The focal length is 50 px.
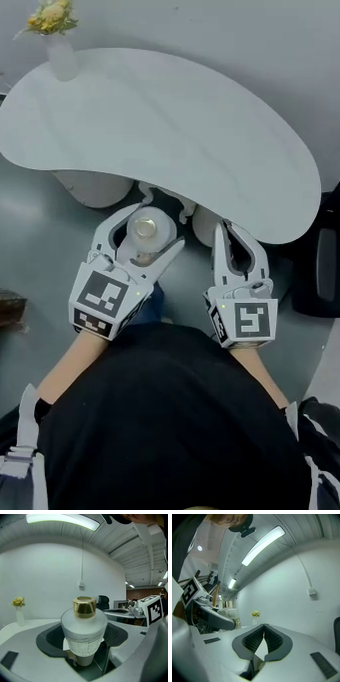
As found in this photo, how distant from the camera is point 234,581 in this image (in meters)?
2.120

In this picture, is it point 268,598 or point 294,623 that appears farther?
point 268,598

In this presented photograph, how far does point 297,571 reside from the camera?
576 mm

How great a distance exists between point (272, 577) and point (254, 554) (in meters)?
0.647

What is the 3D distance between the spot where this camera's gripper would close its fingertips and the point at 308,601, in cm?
69.1

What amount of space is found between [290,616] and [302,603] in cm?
24.2

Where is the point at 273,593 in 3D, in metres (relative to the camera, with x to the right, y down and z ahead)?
(0.337, -0.079, 0.892)

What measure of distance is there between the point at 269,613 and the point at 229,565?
205.7cm

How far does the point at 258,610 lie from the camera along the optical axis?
1.146m

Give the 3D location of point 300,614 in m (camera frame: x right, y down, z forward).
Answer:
(0.555, 0.215, 0.451)

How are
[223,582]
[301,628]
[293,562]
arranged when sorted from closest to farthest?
[301,628], [293,562], [223,582]

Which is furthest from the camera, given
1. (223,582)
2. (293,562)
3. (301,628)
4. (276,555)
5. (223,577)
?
(223,582)

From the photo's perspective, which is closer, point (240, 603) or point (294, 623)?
point (294, 623)

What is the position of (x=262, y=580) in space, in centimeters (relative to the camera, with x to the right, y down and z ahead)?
(17.4, -47.7, 128.9)

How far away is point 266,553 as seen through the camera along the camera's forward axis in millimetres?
1058

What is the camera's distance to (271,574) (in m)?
1.061

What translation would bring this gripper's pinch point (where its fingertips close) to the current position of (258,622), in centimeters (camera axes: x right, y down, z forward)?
(2.5, 51.4, 96.1)

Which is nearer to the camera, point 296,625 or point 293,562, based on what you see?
point 296,625

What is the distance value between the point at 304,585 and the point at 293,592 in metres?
0.189

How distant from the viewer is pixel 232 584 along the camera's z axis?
2287 millimetres

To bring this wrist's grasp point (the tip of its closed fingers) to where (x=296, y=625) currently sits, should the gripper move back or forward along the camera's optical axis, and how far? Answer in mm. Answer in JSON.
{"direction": "forward", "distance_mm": 348}

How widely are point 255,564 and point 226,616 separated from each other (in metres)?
1.812

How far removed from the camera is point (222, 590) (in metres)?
3.643

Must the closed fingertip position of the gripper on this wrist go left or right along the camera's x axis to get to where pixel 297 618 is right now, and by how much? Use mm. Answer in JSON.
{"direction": "right", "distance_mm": 510}

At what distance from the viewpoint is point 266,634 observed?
92 millimetres

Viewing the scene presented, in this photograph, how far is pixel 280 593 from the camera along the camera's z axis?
2.557 ft

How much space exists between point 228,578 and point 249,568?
1.305 meters
